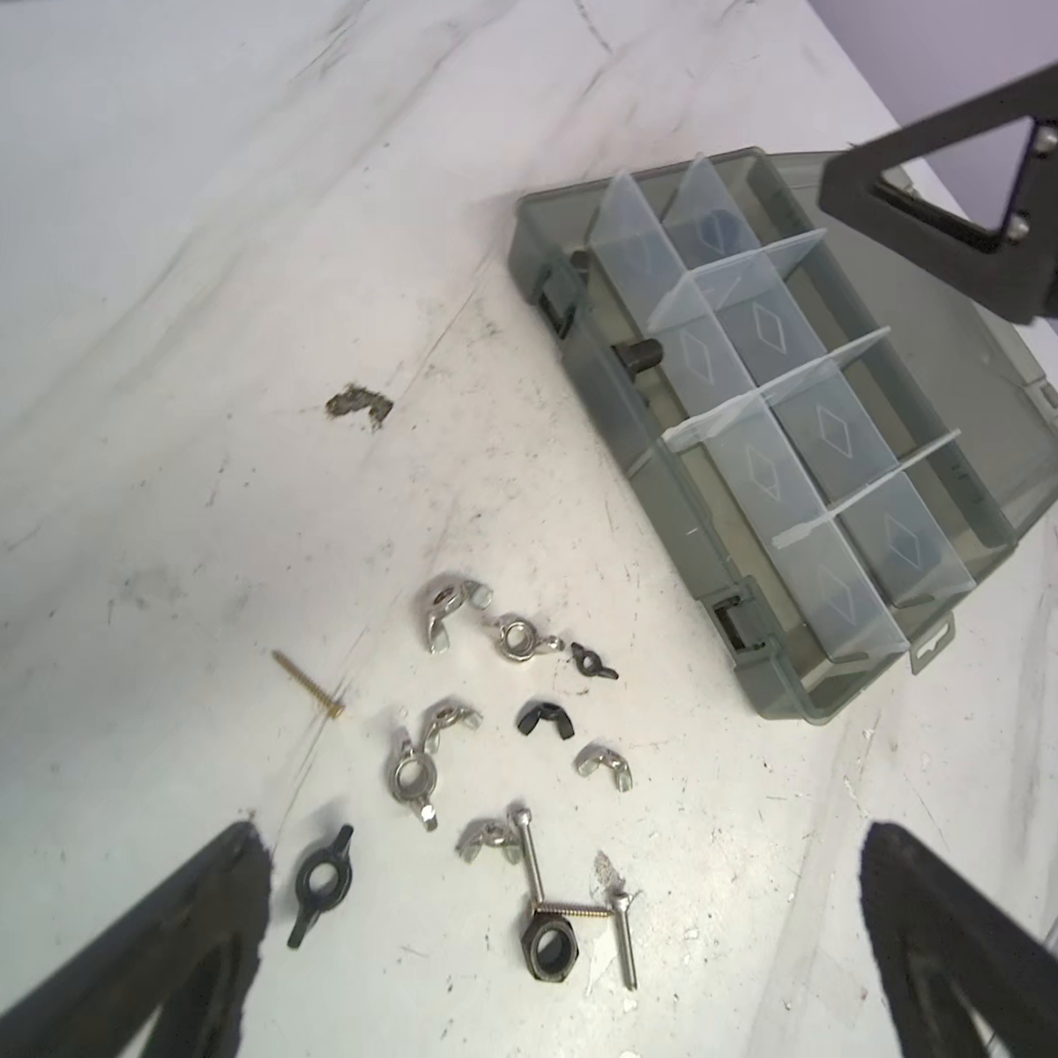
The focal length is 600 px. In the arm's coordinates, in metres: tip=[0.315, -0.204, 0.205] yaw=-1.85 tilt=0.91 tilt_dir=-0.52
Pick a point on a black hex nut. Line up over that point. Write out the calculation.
Black hex nut: pixel (546, 949)
Where the gripper would land: (442, 825)
Error right in the picture ≈ 0.046 m
Error up in the picture ≈ -0.046 m
Picture right, in the arm's axes = (cos(yaw), sin(yaw)) = (cos(-1.85), sin(-1.85)) = (-0.276, -0.961)
Picture up, in the arm's axes = (-sin(yaw), cos(yaw)) = (0.961, -0.276)
Move = error right * picture right + error up * picture up = 0.046 * (-0.276, -0.961) + (-0.046) * (0.961, -0.276) = (-0.057, -0.032) m
Target = tip + move = (0.315, -0.204) + (-0.057, -0.032) = (0.258, -0.236) m
Distance to move = sqrt((-0.057)^2 + (-0.032)^2) = 0.065 m
Lined up already (within 0.02 m)? 0.065 >= 0.02, so no
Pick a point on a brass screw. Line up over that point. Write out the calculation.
Brass screw: pixel (308, 684)
Where the gripper would land: (442, 825)
Error right in the picture ≈ -0.062 m
Error up in the picture ≈ 0.053 m
Picture right, in the arm's axes = (cos(yaw), sin(yaw)) = (cos(-1.85), sin(-1.85)) = (-0.276, -0.961)
Picture up, in the arm's axes = (-sin(yaw), cos(yaw)) = (0.961, -0.276)
Move = error right * picture right + error up * picture up = -0.062 * (-0.276, -0.961) + 0.053 * (0.961, -0.276) = (0.068, 0.045) m
Target = tip + move = (0.315, -0.204) + (0.068, 0.045) = (0.383, -0.159) m
Distance to move = sqrt(0.068^2 + 0.045^2) = 0.082 m
Lined up already (within 0.02 m)? 0.082 >= 0.02, so no
